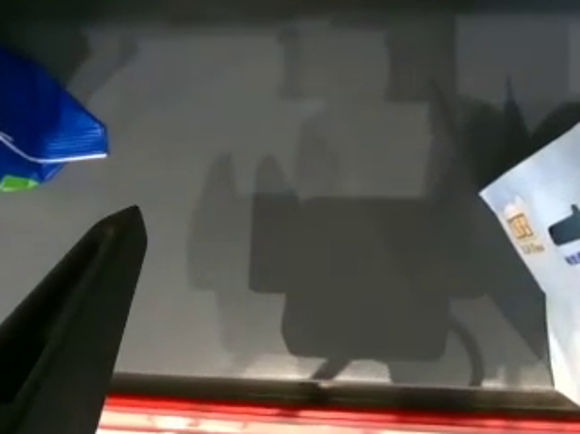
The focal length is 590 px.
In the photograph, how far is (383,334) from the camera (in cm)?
19.7

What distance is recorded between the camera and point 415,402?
0.645ft

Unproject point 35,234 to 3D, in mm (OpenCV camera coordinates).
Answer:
(-93, 7, 222)

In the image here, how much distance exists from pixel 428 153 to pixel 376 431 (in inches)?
3.88

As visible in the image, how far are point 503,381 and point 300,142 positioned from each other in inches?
4.25

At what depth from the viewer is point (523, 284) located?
0.636 ft

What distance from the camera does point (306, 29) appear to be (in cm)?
21.8

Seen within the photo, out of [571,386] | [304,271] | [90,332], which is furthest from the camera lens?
[304,271]

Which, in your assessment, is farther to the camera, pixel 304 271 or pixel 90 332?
pixel 304 271

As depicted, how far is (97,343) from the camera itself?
109 millimetres

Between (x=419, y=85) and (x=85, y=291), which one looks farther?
(x=419, y=85)

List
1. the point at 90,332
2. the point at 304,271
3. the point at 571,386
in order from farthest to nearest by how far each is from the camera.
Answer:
the point at 304,271 → the point at 571,386 → the point at 90,332

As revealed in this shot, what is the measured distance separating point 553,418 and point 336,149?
0.119 meters

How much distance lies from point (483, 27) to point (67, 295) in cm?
17.1

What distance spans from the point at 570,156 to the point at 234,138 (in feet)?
0.394

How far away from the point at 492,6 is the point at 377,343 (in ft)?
0.415

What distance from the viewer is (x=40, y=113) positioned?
22.1 centimetres

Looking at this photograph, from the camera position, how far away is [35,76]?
224 mm

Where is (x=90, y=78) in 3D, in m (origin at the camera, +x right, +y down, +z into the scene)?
(-0.074, -0.052, 0.229)

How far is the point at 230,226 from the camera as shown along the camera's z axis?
8.31 inches

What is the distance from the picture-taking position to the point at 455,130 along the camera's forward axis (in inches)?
8.07

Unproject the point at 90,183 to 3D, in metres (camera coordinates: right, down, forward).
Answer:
(-0.073, -0.012, 0.222)

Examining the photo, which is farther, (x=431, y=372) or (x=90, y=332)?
(x=431, y=372)
